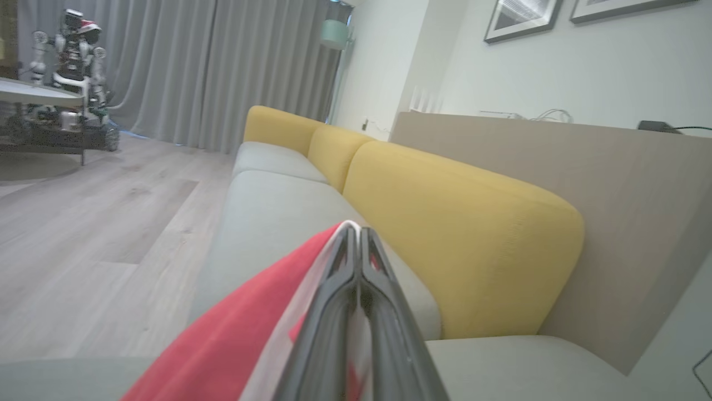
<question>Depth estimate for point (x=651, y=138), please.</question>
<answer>Approx. 61.5cm</answer>
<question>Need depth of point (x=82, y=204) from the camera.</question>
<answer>Approx. 128.8cm</answer>
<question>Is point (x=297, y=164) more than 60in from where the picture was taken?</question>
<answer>Yes</answer>
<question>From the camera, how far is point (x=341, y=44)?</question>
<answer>Approx. 277.6cm</answer>
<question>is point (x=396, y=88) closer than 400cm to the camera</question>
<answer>Yes</answer>
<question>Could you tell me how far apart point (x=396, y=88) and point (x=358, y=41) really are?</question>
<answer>Approx. 135.6cm</answer>
